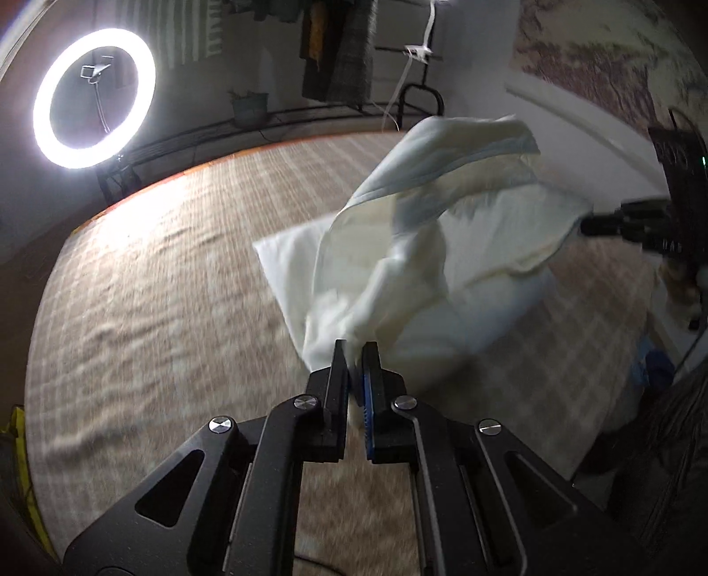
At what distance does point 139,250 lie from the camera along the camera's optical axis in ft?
0.804

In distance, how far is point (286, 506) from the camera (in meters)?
0.040

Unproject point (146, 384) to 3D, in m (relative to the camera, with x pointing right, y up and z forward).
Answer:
(-0.158, -0.079, 0.151)

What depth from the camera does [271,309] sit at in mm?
204

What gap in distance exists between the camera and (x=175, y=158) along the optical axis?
102.3 cm

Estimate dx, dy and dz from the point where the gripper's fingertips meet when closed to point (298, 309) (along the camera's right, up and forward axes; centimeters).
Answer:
(-4.2, 1.3, 7.1)

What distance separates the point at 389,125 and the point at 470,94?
0.554 meters

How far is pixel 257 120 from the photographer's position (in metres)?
0.856

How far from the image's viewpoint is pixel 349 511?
0.375 ft

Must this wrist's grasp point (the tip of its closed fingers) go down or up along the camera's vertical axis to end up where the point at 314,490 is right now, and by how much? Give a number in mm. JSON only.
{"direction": "down", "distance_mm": 86}

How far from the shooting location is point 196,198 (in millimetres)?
309

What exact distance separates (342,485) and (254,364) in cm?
9.9

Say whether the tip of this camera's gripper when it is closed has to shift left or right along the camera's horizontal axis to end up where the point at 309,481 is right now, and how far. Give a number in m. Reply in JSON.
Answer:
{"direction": "left", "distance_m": 0.026}

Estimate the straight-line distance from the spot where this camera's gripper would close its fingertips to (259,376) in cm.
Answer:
8.0

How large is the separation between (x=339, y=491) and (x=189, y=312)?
17.6 centimetres

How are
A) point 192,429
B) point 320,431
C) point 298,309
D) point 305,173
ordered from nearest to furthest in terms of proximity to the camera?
point 320,431 → point 192,429 → point 298,309 → point 305,173

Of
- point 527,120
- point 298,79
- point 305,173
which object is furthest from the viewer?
point 298,79

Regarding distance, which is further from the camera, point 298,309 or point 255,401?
point 298,309

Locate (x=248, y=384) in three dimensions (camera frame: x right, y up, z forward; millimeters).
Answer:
(-71, -69, 163)

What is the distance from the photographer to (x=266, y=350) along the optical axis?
18.1 cm

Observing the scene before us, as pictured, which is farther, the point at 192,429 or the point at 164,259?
the point at 164,259

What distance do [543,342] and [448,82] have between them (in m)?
1.777

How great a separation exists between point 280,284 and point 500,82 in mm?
1561

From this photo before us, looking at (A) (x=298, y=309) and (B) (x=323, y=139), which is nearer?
(A) (x=298, y=309)

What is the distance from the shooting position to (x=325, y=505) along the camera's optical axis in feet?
0.381

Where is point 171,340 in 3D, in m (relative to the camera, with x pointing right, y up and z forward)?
(-0.146, -0.048, 0.178)

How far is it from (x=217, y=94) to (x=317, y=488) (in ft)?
4.948
